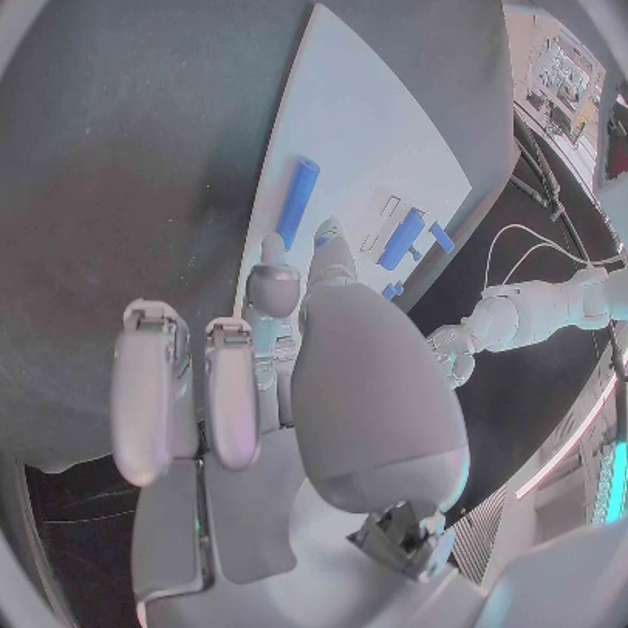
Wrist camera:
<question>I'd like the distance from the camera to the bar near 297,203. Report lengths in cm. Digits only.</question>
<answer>11.5</answer>
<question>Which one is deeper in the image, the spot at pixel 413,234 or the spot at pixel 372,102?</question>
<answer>spot at pixel 413,234</answer>
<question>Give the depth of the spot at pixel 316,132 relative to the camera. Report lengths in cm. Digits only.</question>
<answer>10.2</answer>
